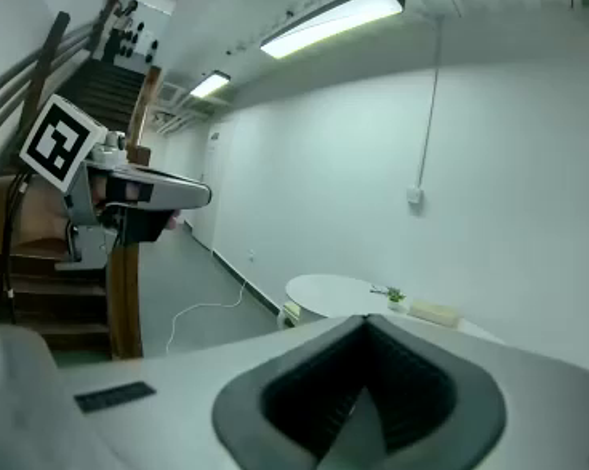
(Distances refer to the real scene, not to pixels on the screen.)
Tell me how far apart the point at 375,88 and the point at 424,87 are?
456mm

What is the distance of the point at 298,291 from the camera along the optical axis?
4.400 ft

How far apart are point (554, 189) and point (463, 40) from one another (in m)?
1.178

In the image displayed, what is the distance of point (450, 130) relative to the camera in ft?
3.812

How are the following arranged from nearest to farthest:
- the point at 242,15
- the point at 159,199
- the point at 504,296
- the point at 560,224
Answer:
the point at 159,199, the point at 560,224, the point at 504,296, the point at 242,15

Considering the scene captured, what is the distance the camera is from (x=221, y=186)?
13.223 ft

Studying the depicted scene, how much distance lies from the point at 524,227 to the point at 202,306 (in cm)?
283.1

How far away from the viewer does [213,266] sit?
382.2 cm

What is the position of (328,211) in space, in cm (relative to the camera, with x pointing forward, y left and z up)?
(200.6, -28.1, 19.0)

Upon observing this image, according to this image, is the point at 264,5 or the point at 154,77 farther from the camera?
the point at 154,77

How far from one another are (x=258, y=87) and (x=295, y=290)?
3256 millimetres

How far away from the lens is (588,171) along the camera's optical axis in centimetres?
57.8

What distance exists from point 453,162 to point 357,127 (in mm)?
876

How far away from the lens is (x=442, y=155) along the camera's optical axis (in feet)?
3.992

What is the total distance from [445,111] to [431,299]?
3.938ft

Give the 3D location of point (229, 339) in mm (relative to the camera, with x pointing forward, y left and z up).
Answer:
(2138, 582, -908)

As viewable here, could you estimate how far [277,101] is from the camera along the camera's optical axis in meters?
2.818

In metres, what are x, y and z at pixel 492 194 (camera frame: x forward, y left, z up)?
(0.993, -1.040, 0.188)

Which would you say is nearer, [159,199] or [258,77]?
[159,199]

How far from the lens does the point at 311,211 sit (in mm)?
2192

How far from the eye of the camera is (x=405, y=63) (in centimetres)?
139.4

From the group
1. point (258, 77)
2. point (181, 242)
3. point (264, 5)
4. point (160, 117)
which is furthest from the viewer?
point (160, 117)

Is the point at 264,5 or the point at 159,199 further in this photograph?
the point at 264,5
